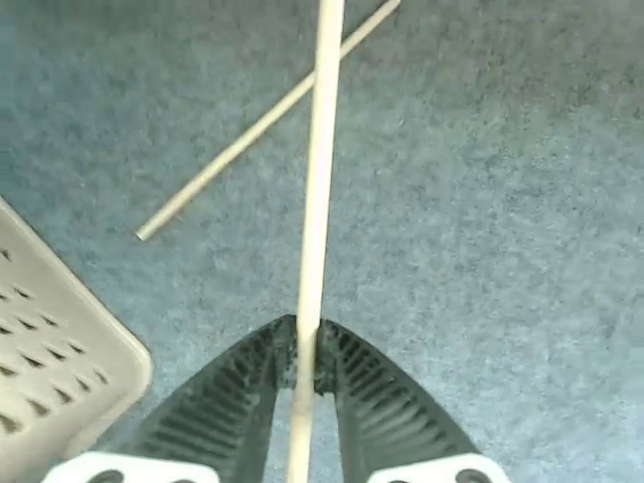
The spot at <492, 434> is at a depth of 9.8 inches.
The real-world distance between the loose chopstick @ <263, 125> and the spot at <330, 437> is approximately 6.8 inches.
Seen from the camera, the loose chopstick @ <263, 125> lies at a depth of 9.8 inches.
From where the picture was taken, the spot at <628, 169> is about 10.5 inches away.
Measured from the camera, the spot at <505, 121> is 10.3 inches away.
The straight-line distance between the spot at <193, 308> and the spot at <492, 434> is 6.9 inches.
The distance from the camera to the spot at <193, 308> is 9.5 inches.
